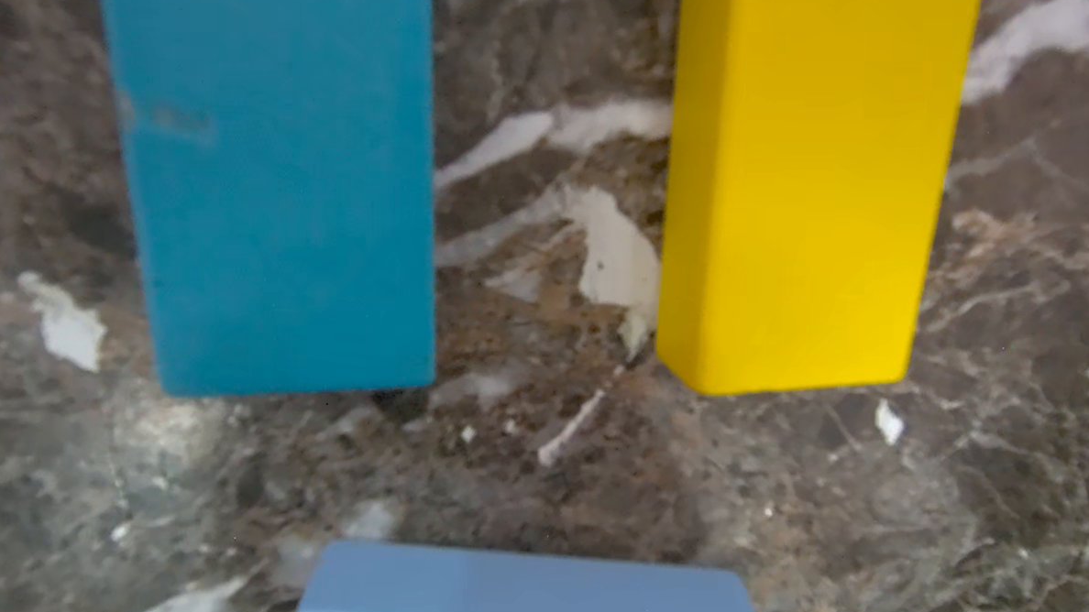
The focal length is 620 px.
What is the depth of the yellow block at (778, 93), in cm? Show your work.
Physical size: about 3.3 cm
Opposite edges: (675, 83), (958, 113)
Size in pixels = sqrt((958 - 675)^2 + (113 - 83)^2) = 285 px
Depth = focal length * physical size / size in pixels = 620 * 3.3 / 285 = 7.2 cm
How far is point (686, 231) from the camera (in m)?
0.08
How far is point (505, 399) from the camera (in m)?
0.09
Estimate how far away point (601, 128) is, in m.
0.08
